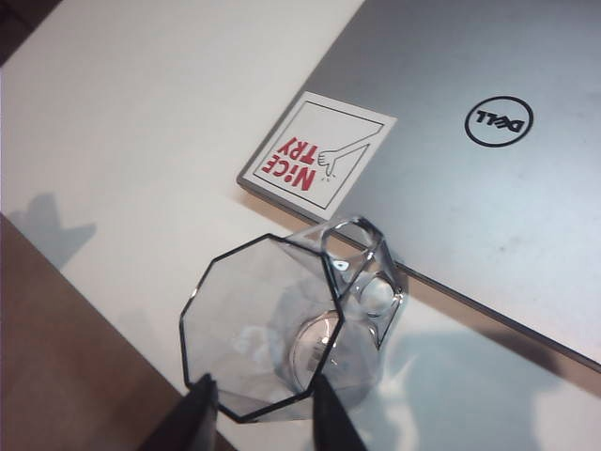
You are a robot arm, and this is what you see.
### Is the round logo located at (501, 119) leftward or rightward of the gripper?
right

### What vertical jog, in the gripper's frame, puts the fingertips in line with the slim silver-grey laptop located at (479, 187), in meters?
down: 0.036 m

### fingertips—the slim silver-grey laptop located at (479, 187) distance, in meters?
0.210 m

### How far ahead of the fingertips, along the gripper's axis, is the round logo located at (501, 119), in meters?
0.210 m

